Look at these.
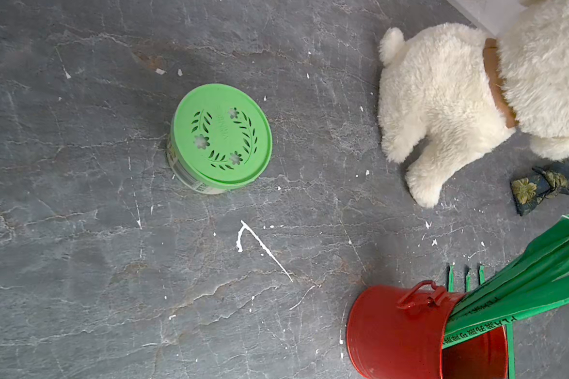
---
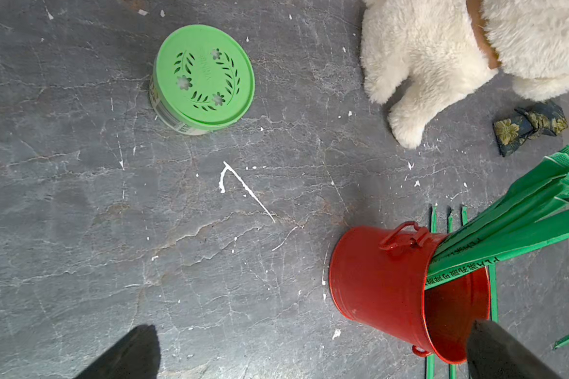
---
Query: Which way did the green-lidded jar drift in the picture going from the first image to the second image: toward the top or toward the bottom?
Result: Toward the top.
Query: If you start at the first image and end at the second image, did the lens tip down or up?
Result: Down.
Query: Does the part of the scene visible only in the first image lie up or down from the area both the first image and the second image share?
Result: Up.
